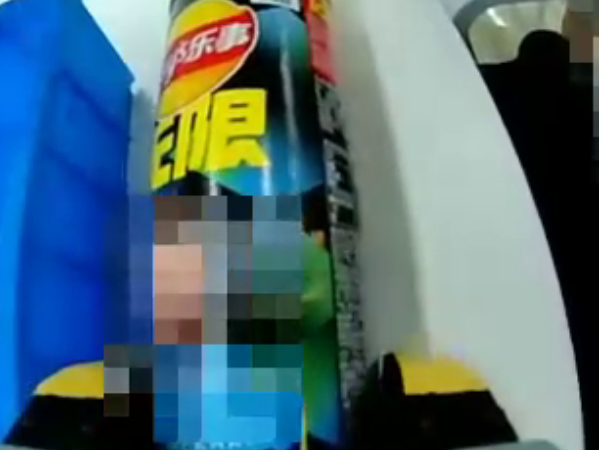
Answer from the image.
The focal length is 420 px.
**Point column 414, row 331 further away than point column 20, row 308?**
Yes

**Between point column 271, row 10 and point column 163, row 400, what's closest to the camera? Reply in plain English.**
Point column 163, row 400 is closer to the camera.

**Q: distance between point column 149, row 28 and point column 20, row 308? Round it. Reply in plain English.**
Around 7 in.

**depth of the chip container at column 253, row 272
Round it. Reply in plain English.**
Somewhere near 3 in.

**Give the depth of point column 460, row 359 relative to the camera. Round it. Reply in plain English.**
Looks like 5 in.

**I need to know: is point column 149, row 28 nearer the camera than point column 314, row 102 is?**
No

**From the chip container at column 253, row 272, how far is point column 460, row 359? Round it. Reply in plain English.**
Somewhere around 4 in.

